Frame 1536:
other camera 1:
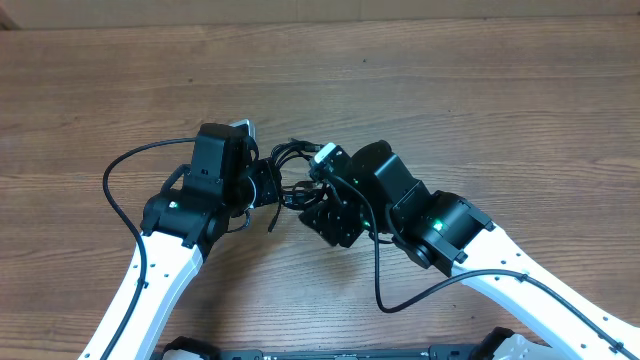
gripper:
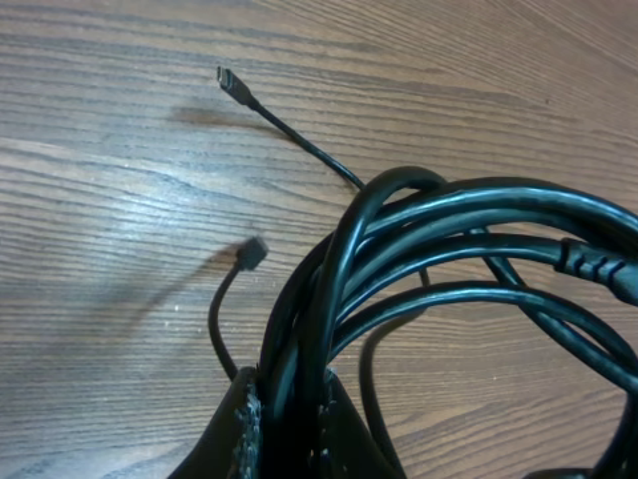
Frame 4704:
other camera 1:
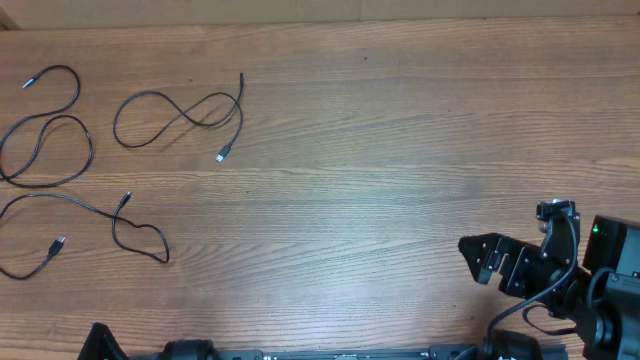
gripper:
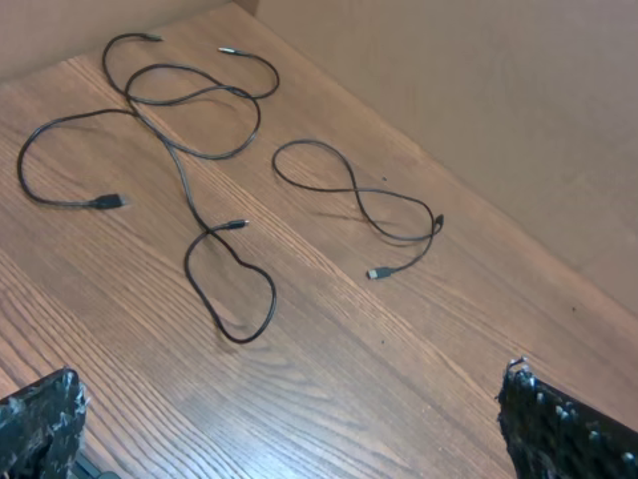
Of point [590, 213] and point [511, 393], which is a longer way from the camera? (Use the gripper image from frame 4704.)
Point [590, 213]
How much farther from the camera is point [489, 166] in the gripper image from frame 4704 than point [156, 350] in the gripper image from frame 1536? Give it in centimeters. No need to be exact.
58 cm
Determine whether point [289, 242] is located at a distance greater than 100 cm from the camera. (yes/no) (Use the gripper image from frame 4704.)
No
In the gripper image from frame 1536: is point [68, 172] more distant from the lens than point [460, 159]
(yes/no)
No
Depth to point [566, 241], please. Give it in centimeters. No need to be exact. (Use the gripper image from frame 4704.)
83 cm
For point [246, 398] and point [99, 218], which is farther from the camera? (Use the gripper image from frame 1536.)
Point [99, 218]
